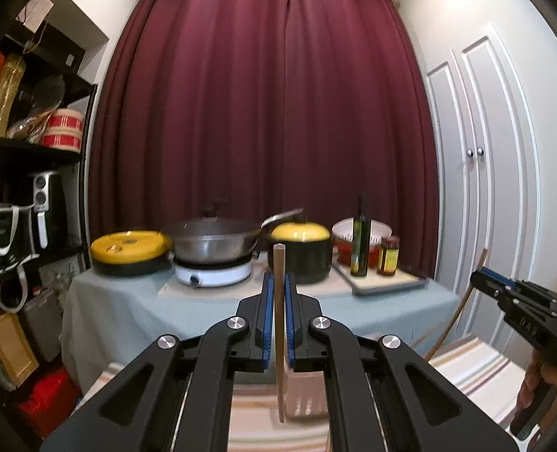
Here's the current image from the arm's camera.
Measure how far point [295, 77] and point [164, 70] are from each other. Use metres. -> 0.696 m
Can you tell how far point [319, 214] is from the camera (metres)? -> 1.050 m
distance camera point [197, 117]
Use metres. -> 0.935 m
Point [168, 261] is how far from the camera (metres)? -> 0.774 m
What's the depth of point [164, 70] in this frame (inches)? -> 33.5 in
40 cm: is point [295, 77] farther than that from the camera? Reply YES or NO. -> YES
